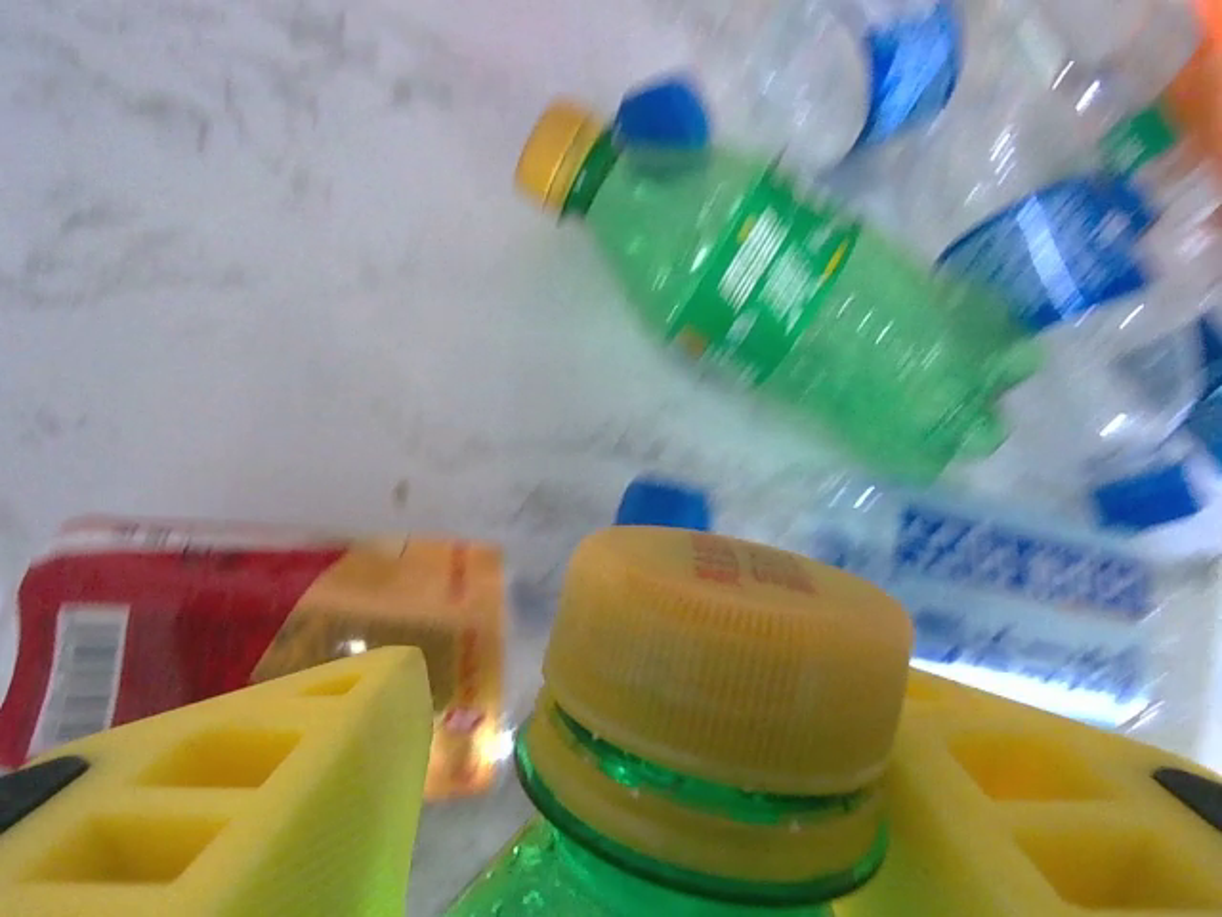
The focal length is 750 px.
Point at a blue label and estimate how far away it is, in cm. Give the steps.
Location: (1058, 249)
Edge pixels: (1029, 196), (1078, 314)
Apparent span = sqrt((1078 - 1029)**2 + (314 - 196)**2) = 128 px
True span ~ 4.1 cm
Depth = focal length * true span / apparent span = 750 * 4.1 / 128 = 24.0 cm
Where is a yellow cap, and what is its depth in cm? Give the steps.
Location: (566, 132)
Edge pixels: (532, 197), (581, 106)
Apparent span = sqrt((581 - 532)**2 + (197 - 106)**2) = 103 px
True span ~ 2.9 cm
Depth = focal length * true span / apparent span = 750 * 2.9 / 103 = 21.1 cm
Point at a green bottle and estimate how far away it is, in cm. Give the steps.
Location: (783, 295)
Edge pixels: (527, 142), (1001, 420)
Apparent span = sqrt((1001 - 527)**2 + (420 - 142)**2) = 550 px
True span ~ 15.6 cm
Depth = focal length * true span / apparent span = 750 * 15.6 / 550 = 21.3 cm
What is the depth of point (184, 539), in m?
0.149
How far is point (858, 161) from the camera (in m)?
0.266
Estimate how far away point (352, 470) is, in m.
0.211
